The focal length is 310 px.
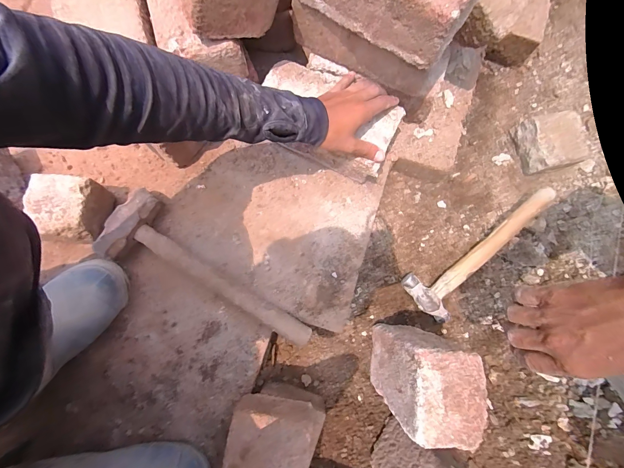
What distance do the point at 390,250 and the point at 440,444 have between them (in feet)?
1.03

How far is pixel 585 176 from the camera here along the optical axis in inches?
24.63

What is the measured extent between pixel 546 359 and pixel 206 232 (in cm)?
48.0

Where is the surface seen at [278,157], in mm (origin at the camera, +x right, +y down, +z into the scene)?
(-58, -133, 536)

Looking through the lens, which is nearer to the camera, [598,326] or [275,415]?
[598,326]

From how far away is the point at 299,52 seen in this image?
1.904 feet

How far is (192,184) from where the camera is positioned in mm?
523

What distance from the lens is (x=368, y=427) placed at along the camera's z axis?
0.53m

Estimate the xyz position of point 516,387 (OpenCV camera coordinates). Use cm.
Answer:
(35.7, 26.7, 53.5)

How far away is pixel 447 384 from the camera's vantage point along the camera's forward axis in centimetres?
33.7

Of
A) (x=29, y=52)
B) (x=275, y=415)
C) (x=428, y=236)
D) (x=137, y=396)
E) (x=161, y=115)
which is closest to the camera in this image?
(x=29, y=52)

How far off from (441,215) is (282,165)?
12.38 inches

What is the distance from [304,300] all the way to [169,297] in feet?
0.70

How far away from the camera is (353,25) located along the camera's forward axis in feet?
1.24

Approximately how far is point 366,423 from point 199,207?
0.47m

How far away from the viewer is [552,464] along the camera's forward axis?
0.51 m

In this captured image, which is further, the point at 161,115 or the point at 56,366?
the point at 56,366

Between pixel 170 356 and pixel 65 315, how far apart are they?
0.15 meters

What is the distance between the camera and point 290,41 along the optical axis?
1.832 ft

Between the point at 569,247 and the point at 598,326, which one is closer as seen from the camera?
the point at 598,326

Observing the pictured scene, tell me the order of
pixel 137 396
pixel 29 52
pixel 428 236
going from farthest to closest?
pixel 428 236 → pixel 137 396 → pixel 29 52

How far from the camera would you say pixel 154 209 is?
48.5cm

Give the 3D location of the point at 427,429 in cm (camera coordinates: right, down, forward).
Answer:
(12.4, 21.0, 32.9)
